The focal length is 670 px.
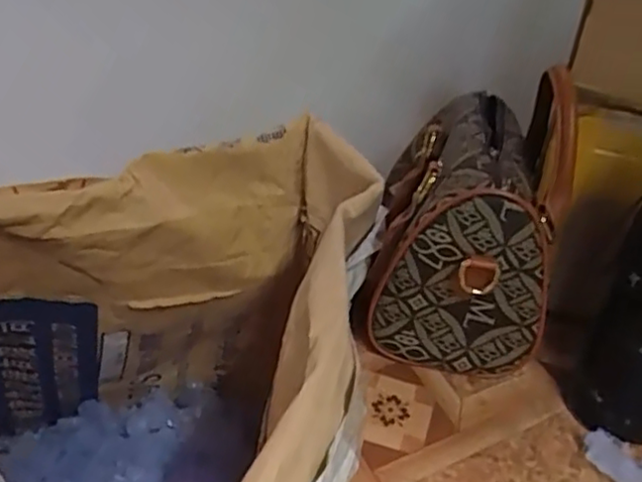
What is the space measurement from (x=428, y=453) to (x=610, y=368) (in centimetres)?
14.5

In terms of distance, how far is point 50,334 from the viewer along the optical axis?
0.725 metres

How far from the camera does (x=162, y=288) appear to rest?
0.683 m

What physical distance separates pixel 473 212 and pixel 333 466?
7.43 inches

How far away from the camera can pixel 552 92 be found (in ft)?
1.757

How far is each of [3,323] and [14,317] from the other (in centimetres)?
1.5

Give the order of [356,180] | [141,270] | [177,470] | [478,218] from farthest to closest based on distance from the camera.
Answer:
1. [177,470]
2. [141,270]
3. [356,180]
4. [478,218]

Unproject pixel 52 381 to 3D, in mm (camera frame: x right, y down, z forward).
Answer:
(-311, 162, 786)

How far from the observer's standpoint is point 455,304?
48.4 centimetres

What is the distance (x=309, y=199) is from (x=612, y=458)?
369mm

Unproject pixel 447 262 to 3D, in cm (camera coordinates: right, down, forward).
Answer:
(8.8, 1.5, 46.4)

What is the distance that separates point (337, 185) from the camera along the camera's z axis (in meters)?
0.634

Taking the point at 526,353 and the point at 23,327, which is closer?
the point at 526,353

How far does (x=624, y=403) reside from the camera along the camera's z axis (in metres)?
0.458

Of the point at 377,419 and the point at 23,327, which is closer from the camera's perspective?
the point at 377,419

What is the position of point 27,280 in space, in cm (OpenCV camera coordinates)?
(-28.2, 3.8, 65.5)

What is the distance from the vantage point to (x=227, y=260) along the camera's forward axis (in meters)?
0.698

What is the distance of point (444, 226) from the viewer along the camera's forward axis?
0.456 metres

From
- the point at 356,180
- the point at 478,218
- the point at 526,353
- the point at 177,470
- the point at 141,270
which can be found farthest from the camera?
the point at 177,470

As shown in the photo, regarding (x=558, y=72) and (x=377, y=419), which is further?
(x=558, y=72)

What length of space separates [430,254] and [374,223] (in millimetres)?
119

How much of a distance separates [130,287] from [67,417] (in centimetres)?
27.9

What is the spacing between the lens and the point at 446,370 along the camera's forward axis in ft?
1.678
